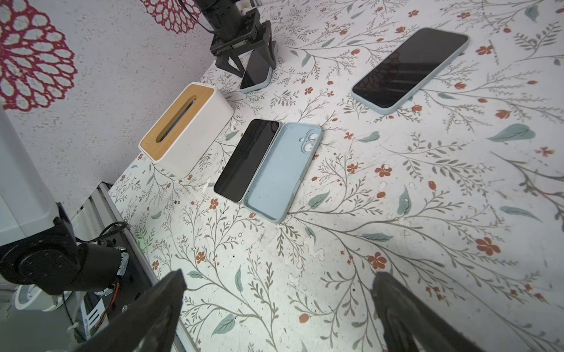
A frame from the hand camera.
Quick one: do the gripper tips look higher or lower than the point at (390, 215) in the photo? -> lower
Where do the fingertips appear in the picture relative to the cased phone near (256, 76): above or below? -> below
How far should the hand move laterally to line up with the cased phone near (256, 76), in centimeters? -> 5.7 centimeters left
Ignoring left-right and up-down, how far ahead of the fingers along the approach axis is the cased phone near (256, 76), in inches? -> 16.7 inches
